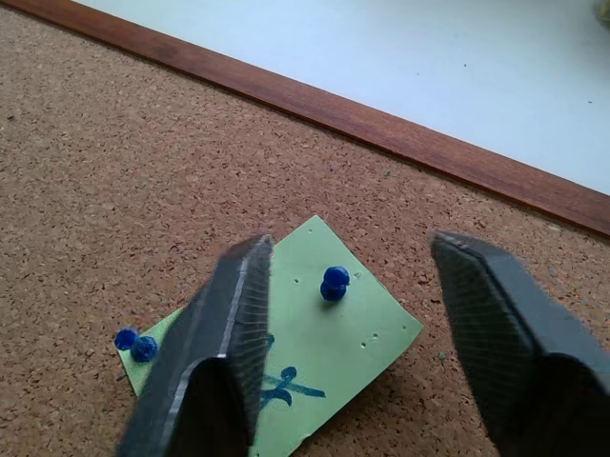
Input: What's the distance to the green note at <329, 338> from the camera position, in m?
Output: approx. 0.108 meters
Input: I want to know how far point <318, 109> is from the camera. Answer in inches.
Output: approx. 6.2 inches
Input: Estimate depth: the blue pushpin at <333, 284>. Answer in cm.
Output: approx. 10.6 centimeters
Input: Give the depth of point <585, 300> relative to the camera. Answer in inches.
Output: approx. 4.6 inches
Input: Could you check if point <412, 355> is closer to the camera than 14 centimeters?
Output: yep
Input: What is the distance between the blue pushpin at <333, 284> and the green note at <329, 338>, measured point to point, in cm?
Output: approx. 1.6 centimeters
